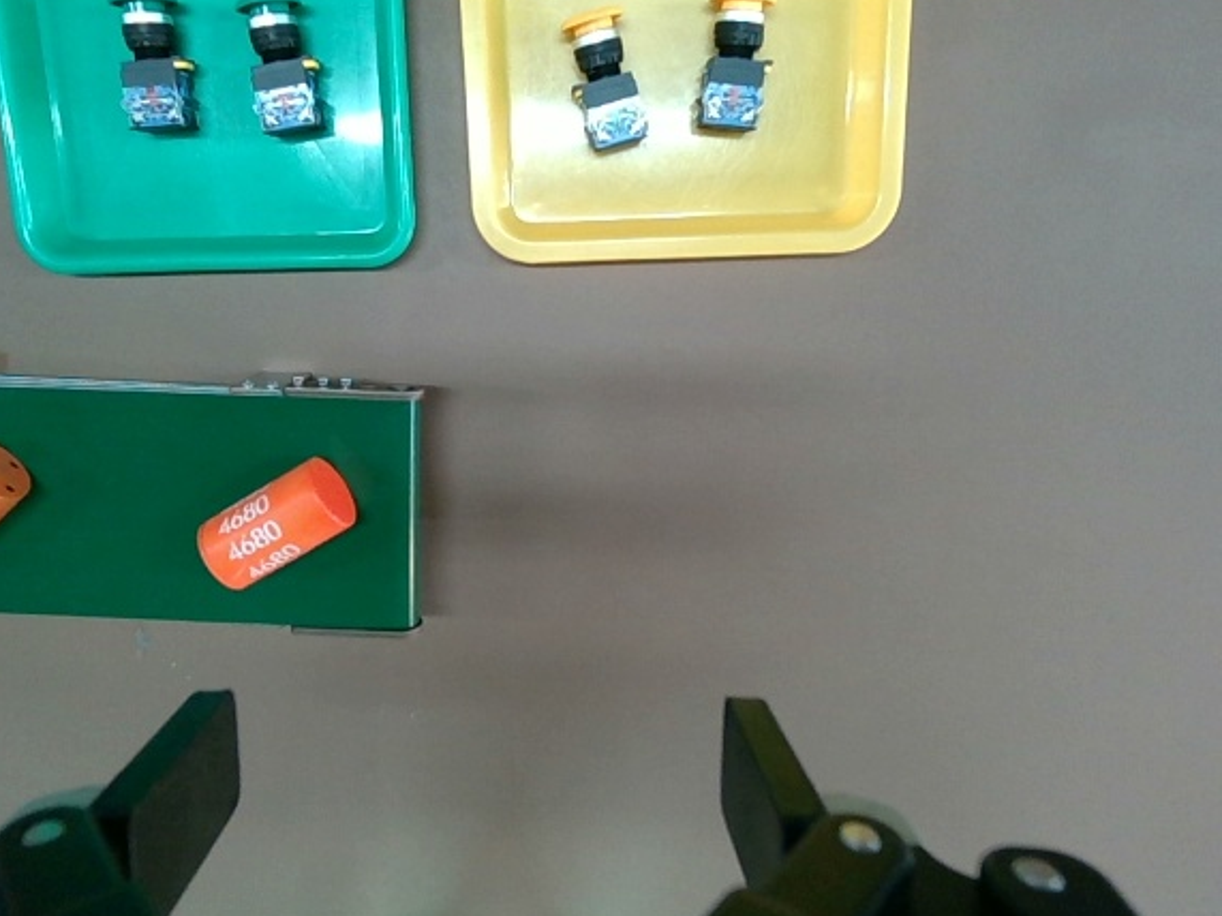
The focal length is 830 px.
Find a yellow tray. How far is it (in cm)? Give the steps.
Pixel: (810, 182)
Edge pixels: (467, 81), (906, 81)
Apparent size = 906 - 467 = 439 px
True size: about 26.6 cm
Depth = focal length * true size / apparent size = 830 * 26.6 / 439 = 50.3 cm
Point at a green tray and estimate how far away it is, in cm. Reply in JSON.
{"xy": [225, 197], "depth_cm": 53.9}
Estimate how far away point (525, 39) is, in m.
0.515
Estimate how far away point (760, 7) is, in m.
0.492
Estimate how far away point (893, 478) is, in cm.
57.2
